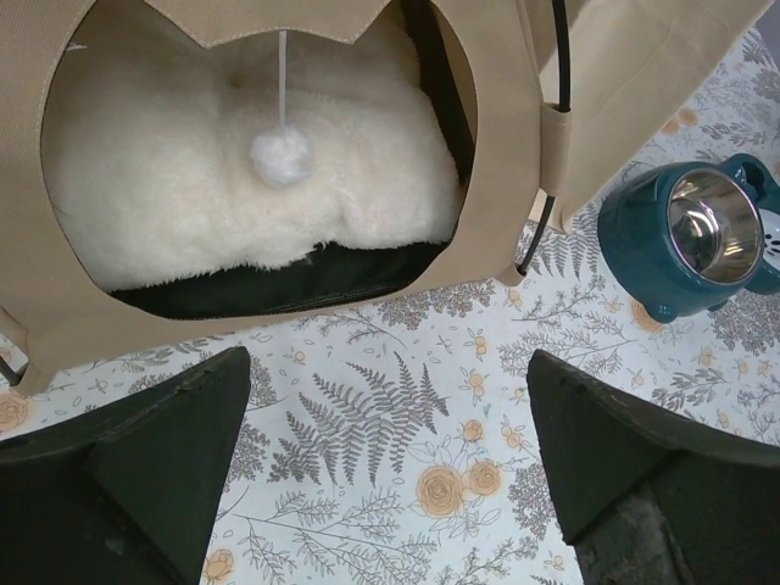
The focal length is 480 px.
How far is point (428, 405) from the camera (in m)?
0.407
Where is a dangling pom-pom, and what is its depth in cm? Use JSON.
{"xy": [283, 157], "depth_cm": 29.7}
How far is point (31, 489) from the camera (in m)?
0.060
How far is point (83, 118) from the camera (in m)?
0.283
